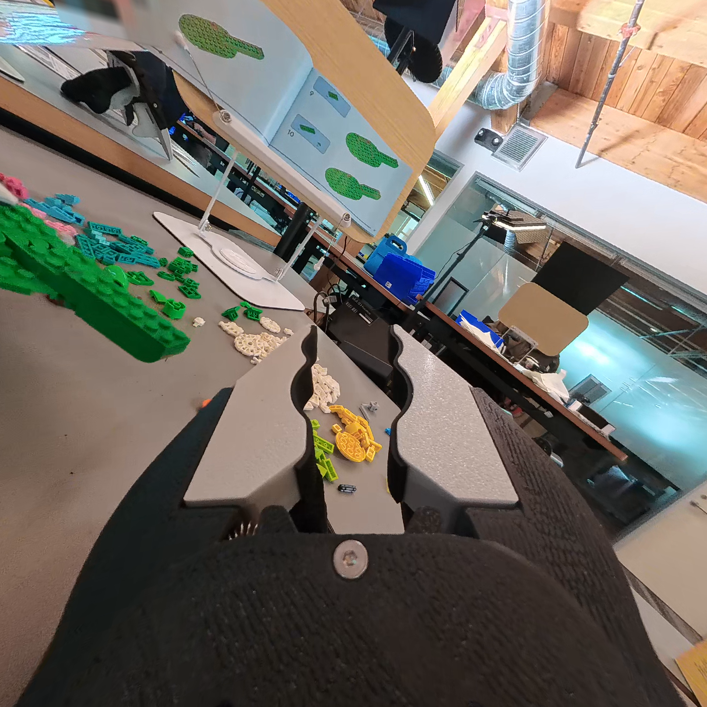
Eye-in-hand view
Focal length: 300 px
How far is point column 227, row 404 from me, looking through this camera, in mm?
88 mm.
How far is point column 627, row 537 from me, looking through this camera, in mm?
2965 mm.
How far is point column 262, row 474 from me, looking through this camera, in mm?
68 mm.
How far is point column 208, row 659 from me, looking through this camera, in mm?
40 mm.
